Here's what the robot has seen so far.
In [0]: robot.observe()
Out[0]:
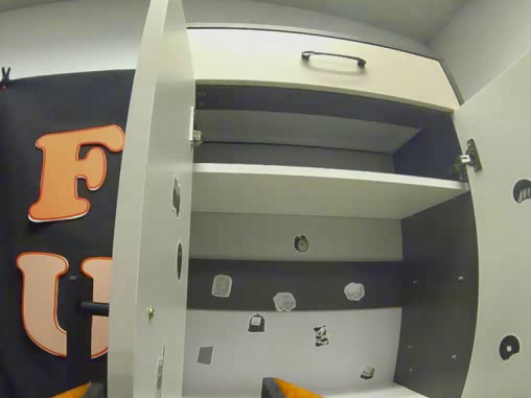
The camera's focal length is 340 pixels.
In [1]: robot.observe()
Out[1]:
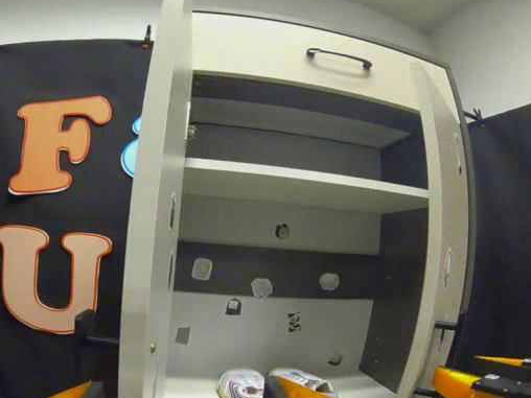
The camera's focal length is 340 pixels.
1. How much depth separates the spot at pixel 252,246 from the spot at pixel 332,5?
About 20.1 inches.
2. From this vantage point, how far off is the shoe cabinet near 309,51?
About 21.3 inches.
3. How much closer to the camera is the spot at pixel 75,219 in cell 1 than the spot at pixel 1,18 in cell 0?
18.5 inches.
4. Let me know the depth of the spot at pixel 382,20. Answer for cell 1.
About 52.6 inches.
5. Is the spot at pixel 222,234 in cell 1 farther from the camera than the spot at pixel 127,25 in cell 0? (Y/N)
N.
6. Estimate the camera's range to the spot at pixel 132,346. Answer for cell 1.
About 6.1 inches.
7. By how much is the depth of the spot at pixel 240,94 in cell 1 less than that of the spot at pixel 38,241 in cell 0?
7.0 inches.
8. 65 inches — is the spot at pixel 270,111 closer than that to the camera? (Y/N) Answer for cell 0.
Y.
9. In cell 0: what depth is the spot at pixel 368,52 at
About 25.2 inches.
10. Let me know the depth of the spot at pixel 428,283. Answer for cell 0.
About 25.6 inches.
